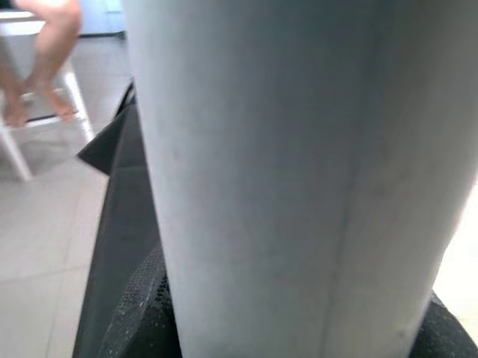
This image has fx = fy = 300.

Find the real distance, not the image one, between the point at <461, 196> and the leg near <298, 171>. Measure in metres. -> 0.031
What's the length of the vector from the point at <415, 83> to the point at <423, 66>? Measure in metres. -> 0.002
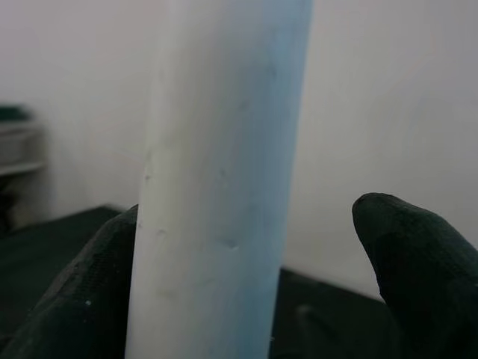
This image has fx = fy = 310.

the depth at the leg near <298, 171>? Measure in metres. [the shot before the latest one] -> 0.046
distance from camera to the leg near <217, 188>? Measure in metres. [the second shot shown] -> 0.055
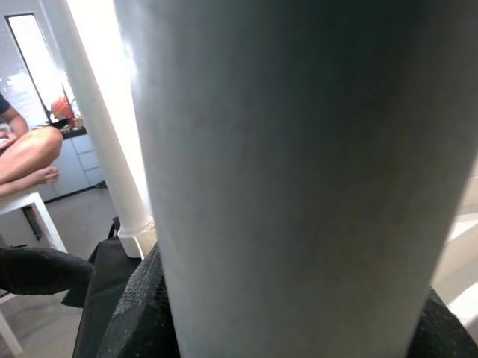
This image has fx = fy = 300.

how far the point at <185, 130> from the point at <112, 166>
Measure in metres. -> 0.426
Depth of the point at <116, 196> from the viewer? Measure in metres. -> 0.436
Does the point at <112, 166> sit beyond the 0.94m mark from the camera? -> no
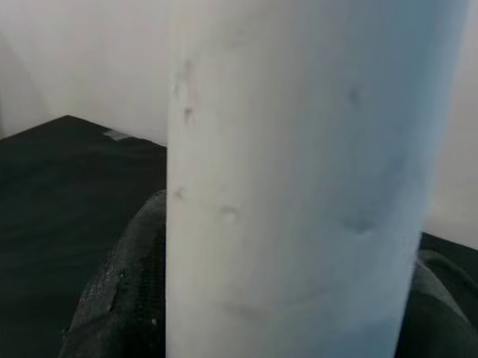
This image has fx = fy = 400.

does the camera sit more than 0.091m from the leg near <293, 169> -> no
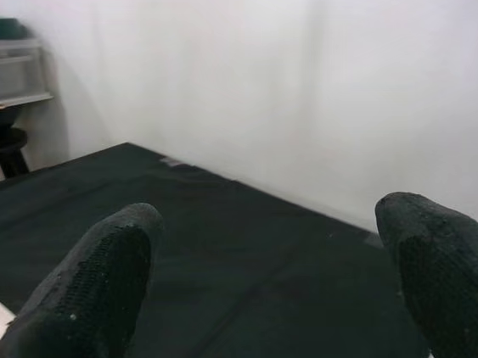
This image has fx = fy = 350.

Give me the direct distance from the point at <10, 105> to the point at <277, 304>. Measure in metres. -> 0.868
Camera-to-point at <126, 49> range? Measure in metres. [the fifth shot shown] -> 0.823
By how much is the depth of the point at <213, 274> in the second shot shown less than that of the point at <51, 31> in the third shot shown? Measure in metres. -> 0.317
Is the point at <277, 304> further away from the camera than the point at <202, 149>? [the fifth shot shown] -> no
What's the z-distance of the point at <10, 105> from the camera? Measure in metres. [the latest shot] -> 0.887
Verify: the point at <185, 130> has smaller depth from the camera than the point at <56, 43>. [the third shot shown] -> yes
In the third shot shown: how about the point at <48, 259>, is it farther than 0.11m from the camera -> yes
